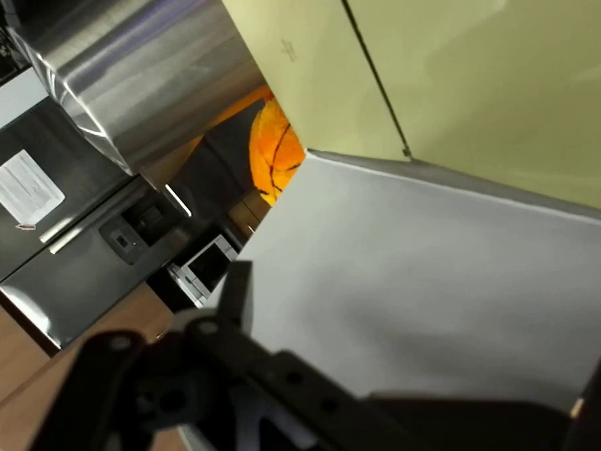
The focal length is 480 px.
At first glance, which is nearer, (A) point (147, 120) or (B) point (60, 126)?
(A) point (147, 120)

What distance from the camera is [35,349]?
226.7 cm

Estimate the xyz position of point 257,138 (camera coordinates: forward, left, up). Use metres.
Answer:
(0.495, 0.044, 0.090)

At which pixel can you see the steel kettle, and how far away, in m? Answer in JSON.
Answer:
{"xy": [158, 66], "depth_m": 0.296}

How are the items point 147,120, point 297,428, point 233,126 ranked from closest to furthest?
point 297,428 < point 147,120 < point 233,126

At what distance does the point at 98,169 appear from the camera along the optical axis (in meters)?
2.198

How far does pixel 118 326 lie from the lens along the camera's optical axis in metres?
2.112

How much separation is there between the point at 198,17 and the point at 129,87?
0.204 ft

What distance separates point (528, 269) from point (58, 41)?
0.274 meters

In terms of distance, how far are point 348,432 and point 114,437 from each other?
38 mm

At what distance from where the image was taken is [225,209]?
7.711 ft

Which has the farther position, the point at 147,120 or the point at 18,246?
the point at 18,246

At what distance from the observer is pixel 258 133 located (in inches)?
19.38

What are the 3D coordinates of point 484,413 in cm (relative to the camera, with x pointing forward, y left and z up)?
(9.0, -3.4, -3.5)

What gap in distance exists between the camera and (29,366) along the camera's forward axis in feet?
7.389

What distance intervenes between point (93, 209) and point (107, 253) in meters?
0.212

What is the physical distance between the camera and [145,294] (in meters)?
2.135

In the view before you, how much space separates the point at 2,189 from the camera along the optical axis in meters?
2.143
